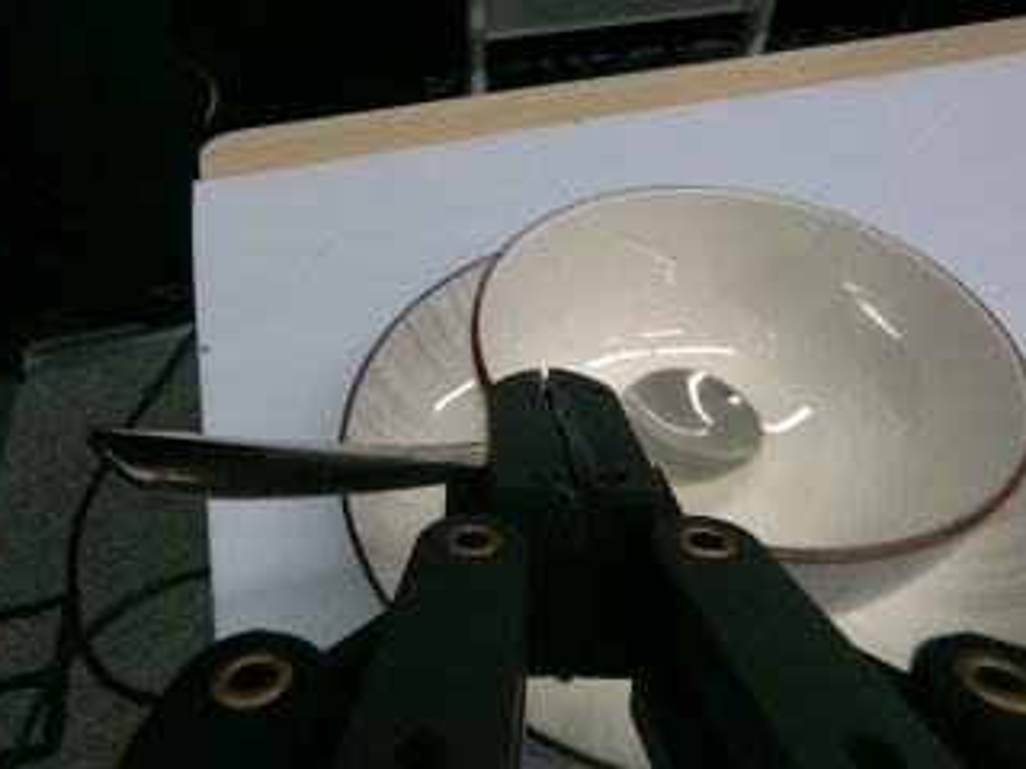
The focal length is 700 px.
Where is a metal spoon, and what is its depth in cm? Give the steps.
Pixel: (697, 424)
Edge pixels: (624, 391), (758, 444)
Apparent span = √((758 − 624)² + (444 − 391)²) = 144 px
True span ≈ 3.8 cm
Depth = focal length × true span / apparent span = 700 × 3.8 / 144 = 18.5 cm
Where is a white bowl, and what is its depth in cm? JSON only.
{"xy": [732, 283], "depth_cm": 19.5}
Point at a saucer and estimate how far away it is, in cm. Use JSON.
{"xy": [992, 591], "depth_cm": 16.3}
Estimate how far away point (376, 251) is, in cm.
30.3
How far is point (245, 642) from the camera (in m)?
0.061
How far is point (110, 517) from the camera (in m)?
0.997
